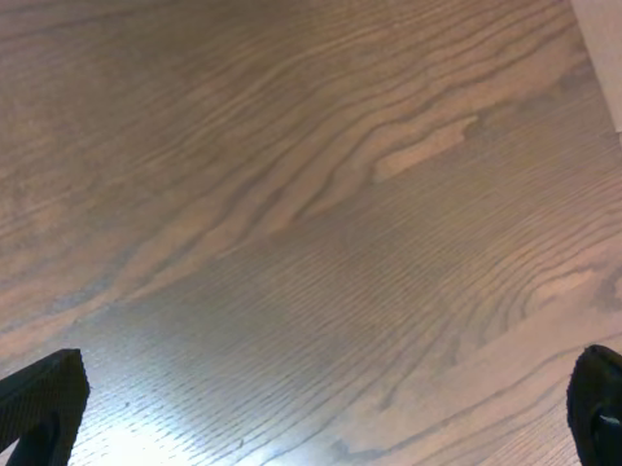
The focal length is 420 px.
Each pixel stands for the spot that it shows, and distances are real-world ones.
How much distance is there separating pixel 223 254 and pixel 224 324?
0.054 metres

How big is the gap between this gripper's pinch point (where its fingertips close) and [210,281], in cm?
23.4

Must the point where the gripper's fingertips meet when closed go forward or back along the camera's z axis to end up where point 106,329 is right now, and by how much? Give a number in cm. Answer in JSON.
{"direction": "forward", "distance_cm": 19.8}

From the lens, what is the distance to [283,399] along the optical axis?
0.336m

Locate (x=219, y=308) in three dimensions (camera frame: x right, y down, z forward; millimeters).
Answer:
(-71, 58, 320)

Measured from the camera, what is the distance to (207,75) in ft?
1.039

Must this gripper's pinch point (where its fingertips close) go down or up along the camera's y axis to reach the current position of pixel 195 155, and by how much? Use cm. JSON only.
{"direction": "up", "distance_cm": 9.3}

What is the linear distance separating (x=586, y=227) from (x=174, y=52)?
0.424 meters

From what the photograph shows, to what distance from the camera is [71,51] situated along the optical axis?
0.285 metres

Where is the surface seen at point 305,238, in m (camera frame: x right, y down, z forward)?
(-0.005, 0.005, 0.343)

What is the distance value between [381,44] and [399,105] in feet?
0.178

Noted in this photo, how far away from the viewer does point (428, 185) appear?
1.248ft

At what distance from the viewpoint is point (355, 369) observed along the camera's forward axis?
0.357 m

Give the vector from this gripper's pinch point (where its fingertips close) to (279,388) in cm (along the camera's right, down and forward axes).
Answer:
(-1.9, 9.1, 24.1)

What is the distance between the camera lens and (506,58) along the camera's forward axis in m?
0.408

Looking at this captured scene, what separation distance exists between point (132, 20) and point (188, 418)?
0.300 meters

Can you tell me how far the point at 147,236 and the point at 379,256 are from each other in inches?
7.47

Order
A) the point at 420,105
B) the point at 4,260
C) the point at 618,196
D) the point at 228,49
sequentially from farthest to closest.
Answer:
the point at 618,196 > the point at 420,105 > the point at 228,49 > the point at 4,260

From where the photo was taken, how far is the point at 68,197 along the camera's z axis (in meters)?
0.285

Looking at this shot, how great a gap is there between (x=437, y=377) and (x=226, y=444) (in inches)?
7.57

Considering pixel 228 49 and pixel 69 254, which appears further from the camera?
pixel 228 49

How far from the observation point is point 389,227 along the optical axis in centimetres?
36.8

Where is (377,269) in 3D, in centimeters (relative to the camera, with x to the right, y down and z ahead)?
(5.6, 3.2, 36.4)

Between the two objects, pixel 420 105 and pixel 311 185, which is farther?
pixel 420 105

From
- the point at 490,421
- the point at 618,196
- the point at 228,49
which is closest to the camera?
the point at 228,49

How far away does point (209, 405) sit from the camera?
1.041 ft
